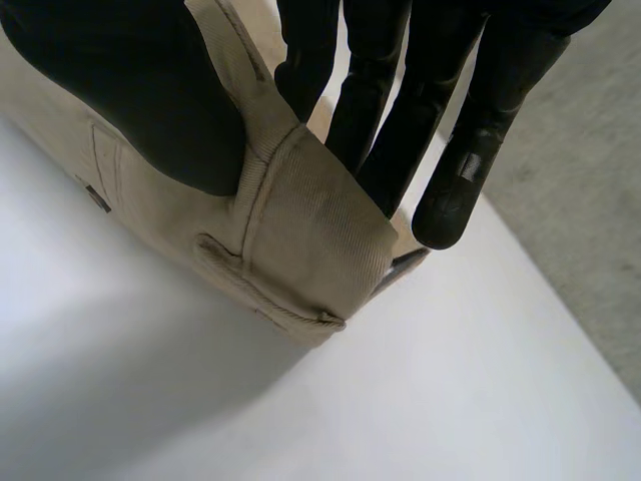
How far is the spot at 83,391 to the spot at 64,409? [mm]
10 millimeters
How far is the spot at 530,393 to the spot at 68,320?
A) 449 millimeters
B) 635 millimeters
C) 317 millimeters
A) 449 millimeters
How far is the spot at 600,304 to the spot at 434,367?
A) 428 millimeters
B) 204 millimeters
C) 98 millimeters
A) 428 millimeters
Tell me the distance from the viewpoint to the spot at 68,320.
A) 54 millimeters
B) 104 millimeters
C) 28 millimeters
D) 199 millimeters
D) 199 millimeters
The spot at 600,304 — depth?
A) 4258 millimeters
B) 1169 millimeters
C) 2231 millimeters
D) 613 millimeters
D) 613 millimeters
